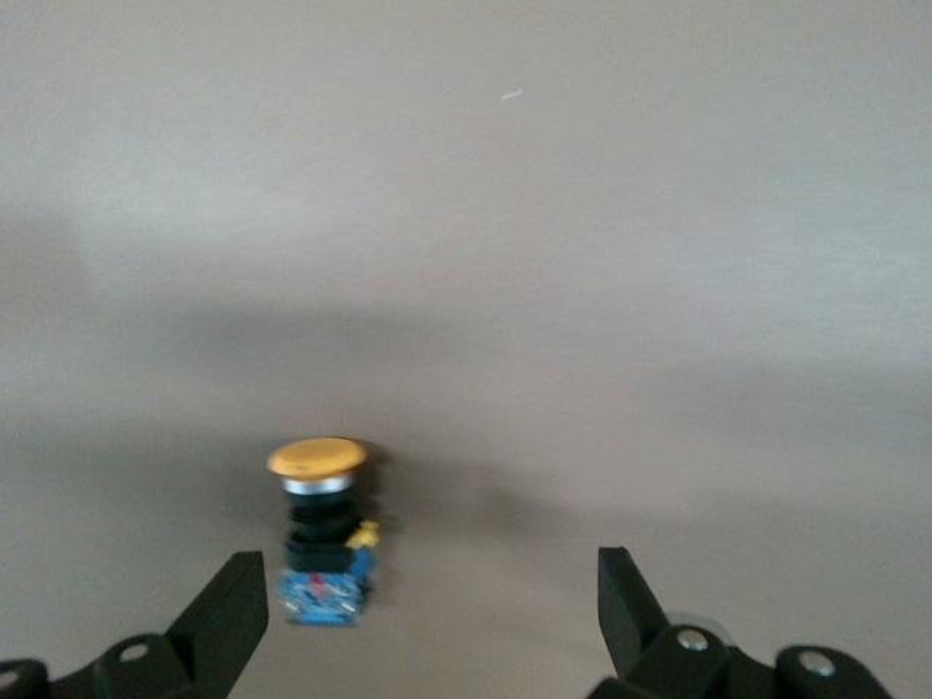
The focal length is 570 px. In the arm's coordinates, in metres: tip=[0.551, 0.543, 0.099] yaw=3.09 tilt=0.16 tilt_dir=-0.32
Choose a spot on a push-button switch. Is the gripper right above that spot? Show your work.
Push-button switch: pixel (321, 527)
Spot straight below the gripper: (476, 466)
Gap right in the image ≈ -0.062 m
Gap up in the image ≈ -0.019 m
Image right, in the arm's axes = (cos(yaw), sin(yaw)) = (cos(3.09), sin(3.09)) = (-0.999, 0.052)
Image up, in the arm's axes = (-sin(yaw), cos(yaw)) = (-0.052, -0.999)
Move = gap right × image right + gap up × image up = -0.062 × (-0.999, 0.052) + (-0.019) × (-0.052, -0.999) = (0.063, 0.016) m
New position = tip + move = (0.551, 0.543) + (0.063, 0.016) = (0.614, 0.559) m
Distance to move = √(0.063² + 0.016²) = 0.065 m
Lined up (within 0.02 m)? 0.065 ≥ 0.02, so no
